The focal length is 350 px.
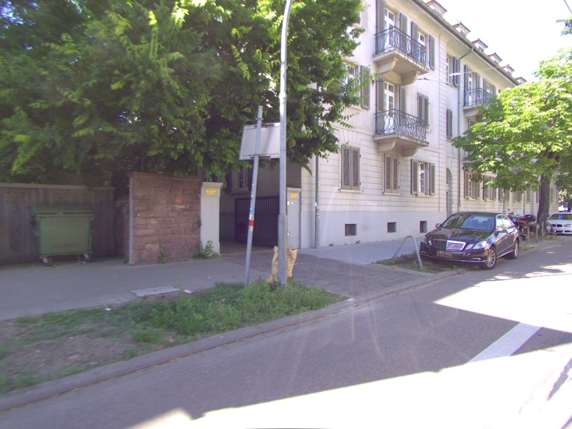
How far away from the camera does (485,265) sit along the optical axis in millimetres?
9356

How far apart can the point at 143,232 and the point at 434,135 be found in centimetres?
1597

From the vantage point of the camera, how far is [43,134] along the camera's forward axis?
652 centimetres

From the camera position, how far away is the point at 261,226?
13.8 m

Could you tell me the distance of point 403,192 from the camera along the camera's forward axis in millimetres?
16608

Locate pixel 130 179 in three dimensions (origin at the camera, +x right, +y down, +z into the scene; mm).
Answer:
(-3786, -824, 8677)

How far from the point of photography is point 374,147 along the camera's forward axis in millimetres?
15109

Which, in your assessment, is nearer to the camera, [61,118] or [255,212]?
[255,212]

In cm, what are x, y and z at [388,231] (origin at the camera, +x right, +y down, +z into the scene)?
(455, 71, 1576)

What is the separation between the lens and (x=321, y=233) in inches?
508

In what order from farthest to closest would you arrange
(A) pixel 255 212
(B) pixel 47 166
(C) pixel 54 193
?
(C) pixel 54 193
(B) pixel 47 166
(A) pixel 255 212

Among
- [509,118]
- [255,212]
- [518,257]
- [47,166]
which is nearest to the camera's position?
[255,212]

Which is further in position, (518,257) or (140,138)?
(518,257)

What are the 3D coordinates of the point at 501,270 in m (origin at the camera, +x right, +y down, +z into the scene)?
(5.52, 1.37, 9.06)

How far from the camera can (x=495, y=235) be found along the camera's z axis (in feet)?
31.3

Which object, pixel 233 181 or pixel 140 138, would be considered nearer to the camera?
pixel 140 138

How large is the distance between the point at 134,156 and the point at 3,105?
2.93m

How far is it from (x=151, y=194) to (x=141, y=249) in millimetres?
1305

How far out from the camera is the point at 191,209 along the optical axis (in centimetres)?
947

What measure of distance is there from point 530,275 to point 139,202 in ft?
30.8

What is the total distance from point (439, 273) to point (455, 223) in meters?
3.93

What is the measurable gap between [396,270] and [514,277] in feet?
8.43

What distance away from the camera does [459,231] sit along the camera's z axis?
32.3 feet
